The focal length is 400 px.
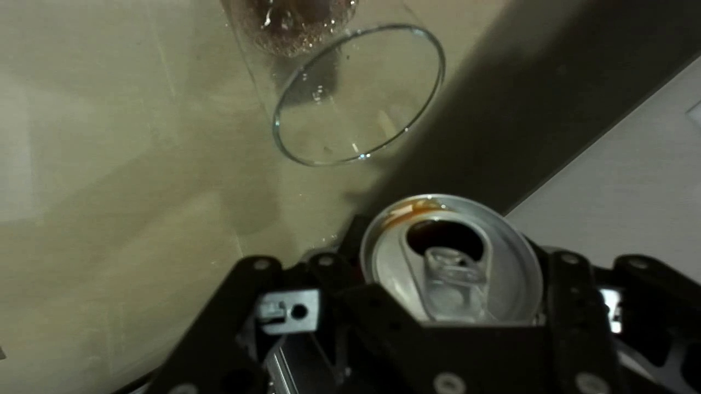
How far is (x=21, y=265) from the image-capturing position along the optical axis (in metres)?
0.394

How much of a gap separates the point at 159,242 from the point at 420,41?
415 millimetres

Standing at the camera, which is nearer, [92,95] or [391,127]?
[391,127]

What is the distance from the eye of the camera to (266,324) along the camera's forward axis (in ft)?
0.382

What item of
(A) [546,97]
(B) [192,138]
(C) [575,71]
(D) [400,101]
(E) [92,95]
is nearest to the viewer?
(D) [400,101]

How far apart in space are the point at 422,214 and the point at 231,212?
362 millimetres

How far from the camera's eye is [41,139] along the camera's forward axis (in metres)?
0.290

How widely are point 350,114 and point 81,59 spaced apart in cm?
18.8

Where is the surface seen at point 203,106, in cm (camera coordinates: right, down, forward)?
(-12.2, -7.5, 32.9)

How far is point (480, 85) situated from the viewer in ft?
1.567

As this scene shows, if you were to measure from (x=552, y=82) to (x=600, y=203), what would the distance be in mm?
170

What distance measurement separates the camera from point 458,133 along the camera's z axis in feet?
1.823

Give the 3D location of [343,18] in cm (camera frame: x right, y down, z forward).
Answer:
(-0.3, -5.8, 13.1)

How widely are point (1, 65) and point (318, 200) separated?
1.164ft

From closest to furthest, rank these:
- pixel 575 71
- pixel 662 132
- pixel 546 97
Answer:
pixel 662 132
pixel 575 71
pixel 546 97

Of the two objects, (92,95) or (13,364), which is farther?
(13,364)

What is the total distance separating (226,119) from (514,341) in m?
0.315

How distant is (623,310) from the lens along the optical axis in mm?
124

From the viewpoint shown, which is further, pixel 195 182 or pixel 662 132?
pixel 662 132

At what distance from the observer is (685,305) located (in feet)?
0.347

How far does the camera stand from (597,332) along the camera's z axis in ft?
0.275

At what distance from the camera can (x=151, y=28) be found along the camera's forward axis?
0.257 m

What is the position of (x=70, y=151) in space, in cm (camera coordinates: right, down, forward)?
(-21.7, -3.6, 30.9)
